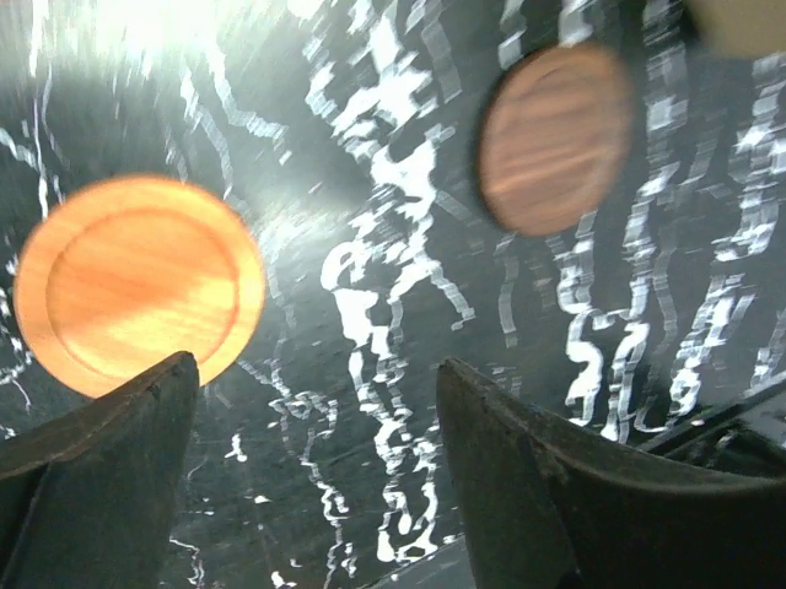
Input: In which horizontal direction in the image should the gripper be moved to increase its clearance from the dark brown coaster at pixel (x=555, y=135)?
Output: left
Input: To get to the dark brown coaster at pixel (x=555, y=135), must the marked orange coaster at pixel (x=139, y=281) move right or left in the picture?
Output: right
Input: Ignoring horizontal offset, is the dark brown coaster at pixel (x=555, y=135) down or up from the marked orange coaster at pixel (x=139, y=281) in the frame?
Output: up
